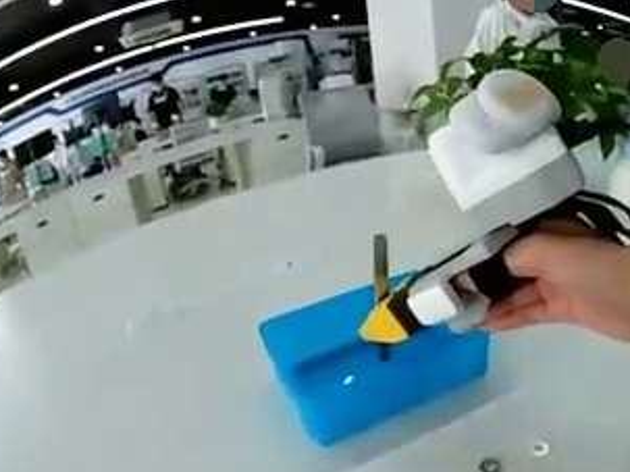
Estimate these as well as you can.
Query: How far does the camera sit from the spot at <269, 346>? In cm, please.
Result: 34.4
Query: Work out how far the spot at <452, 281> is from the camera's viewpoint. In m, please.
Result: 0.242
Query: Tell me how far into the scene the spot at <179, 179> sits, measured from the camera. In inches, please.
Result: 179.1
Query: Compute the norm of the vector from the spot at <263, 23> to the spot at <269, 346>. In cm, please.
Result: 570.4
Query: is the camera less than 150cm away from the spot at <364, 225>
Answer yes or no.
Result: yes
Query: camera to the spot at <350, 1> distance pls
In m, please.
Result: 5.292
